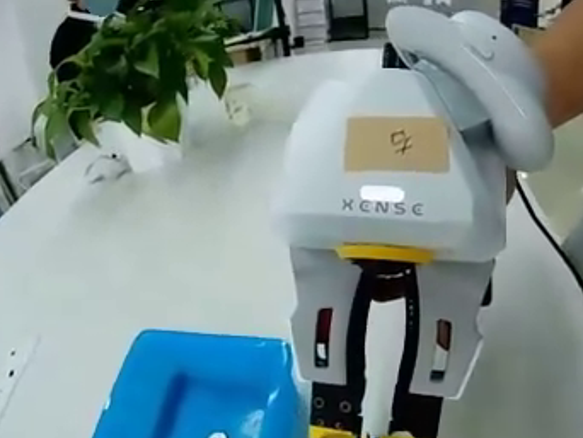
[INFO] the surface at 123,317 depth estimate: 0.336 meters
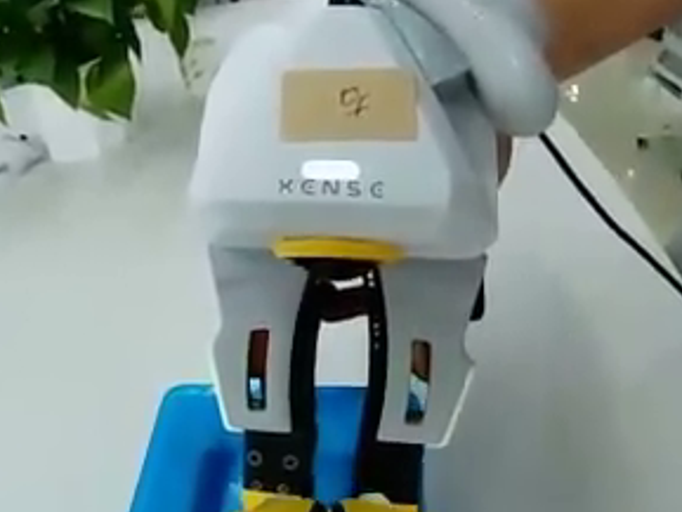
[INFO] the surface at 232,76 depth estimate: 0.099 meters
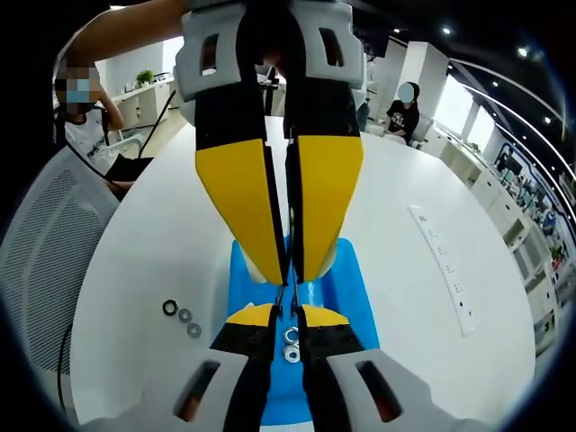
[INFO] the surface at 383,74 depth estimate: 2.720 meters
